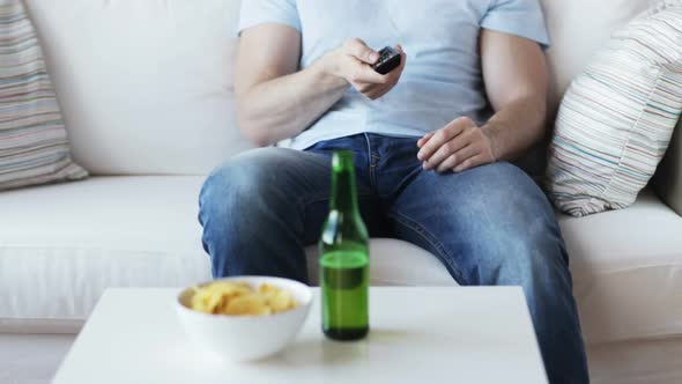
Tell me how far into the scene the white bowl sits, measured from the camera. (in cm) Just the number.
168

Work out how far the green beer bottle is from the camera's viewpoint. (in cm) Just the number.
174

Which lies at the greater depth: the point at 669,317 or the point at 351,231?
point at 669,317

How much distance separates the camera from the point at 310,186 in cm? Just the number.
235

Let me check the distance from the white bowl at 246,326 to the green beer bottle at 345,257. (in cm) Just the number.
16

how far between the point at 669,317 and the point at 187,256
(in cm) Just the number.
79

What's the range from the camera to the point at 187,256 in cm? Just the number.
234

